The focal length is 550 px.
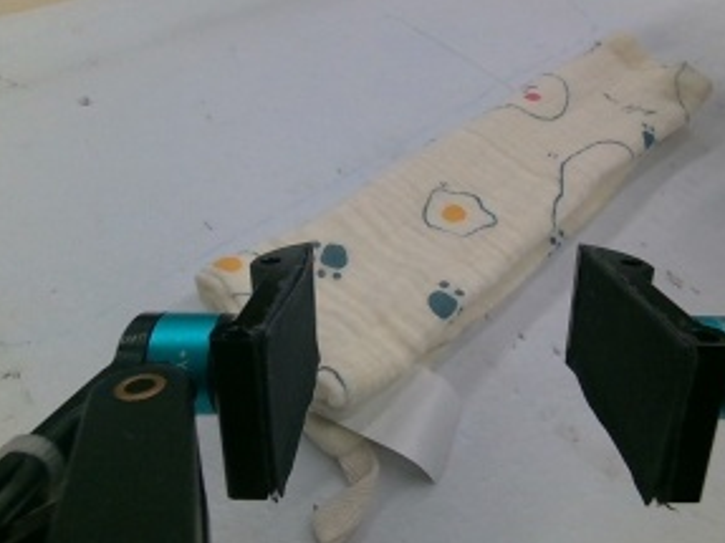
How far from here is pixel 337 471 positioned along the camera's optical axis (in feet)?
0.57

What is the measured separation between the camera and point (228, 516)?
161 millimetres

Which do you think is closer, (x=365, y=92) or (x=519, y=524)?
(x=519, y=524)

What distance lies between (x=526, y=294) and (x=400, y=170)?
0.07 m

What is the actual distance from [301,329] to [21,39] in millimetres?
293

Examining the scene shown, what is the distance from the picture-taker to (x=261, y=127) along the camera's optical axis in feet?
0.89

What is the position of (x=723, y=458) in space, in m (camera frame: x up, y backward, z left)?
(-0.066, -0.186, -0.127)

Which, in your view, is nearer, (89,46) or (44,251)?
(44,251)

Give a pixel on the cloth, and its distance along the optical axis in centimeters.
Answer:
(461, 228), 21.0 centimeters

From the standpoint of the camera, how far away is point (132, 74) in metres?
0.28

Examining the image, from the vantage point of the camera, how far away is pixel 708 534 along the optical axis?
0.17 metres

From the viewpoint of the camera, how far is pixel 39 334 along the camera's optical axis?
0.626ft

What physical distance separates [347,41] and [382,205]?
15.9 centimetres

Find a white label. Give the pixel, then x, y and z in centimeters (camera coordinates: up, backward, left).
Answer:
(413, 425), at (-4.9, -17.6, -1.6)

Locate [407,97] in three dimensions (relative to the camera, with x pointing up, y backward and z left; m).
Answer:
(0.096, -0.298, -0.025)

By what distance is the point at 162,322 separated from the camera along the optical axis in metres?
0.08

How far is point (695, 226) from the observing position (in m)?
0.26

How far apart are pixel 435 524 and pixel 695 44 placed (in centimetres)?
38.7

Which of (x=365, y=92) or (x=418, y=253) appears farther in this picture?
(x=365, y=92)
